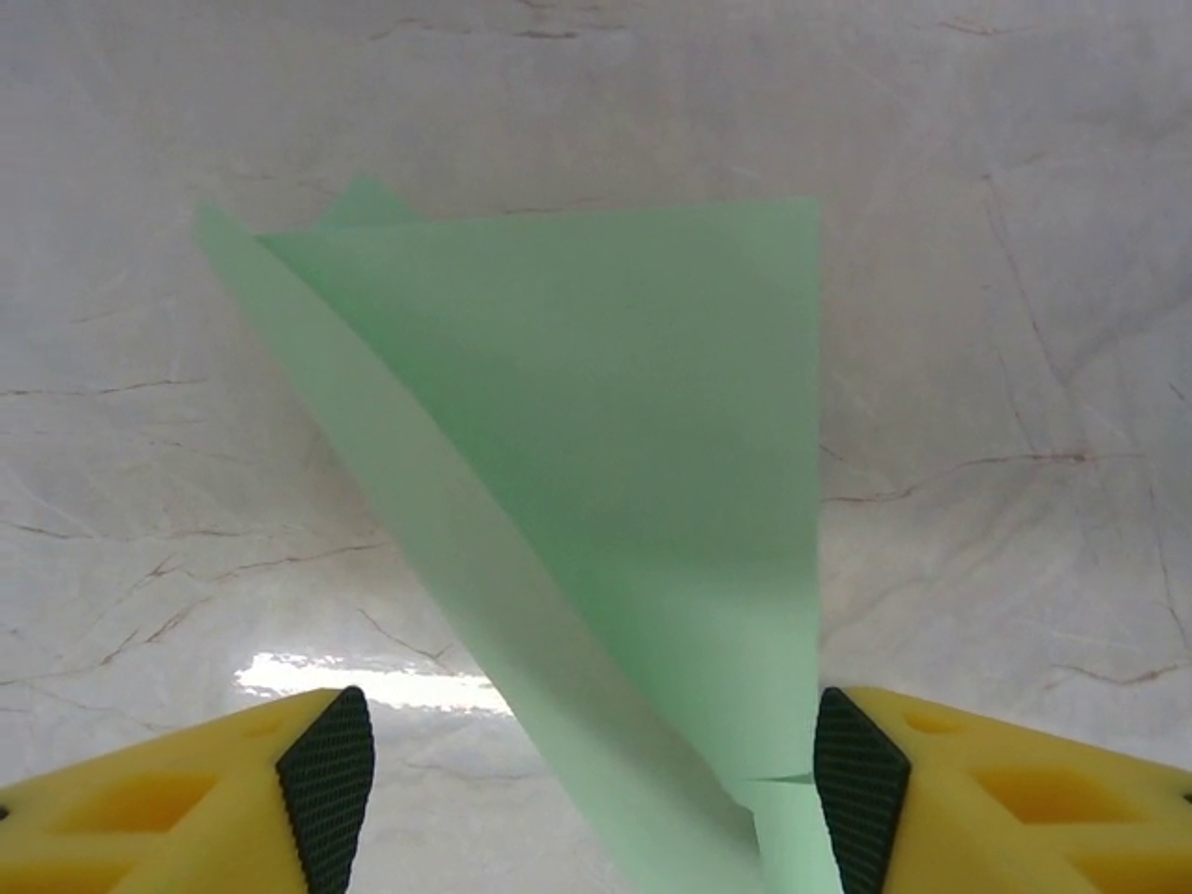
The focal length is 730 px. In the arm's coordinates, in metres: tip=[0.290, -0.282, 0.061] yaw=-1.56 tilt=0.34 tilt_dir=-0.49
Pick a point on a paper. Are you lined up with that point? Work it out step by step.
Paper: at (565, 401)
Going straight down, the gripper lands at: (550, 603)
Error right in the image ≈ 0.003 m
Error up in the image ≈ 0.037 m
Image right, in the arm's axes = (cos(yaw), sin(yaw)) = (cos(-1.56), sin(-1.56)) = (0.011, -1.000)
Image up, in the arm's axes = (-sin(yaw), cos(yaw)) = (1.000, 0.011)
Move = error right · image right + error up · image up = 0.003 · (0.011, -1.000) + 0.037 · (1.000, 0.011) = (0.037, -0.003) m
New position = tip + move = (0.290, -0.282) + (0.037, -0.003) = (0.327, -0.285) m
Length of the move = √(0.037² + (-0.003)²) = 0.037 m
Lined up (within 0.02 m)? 0.037 ≥ 0.02, so no
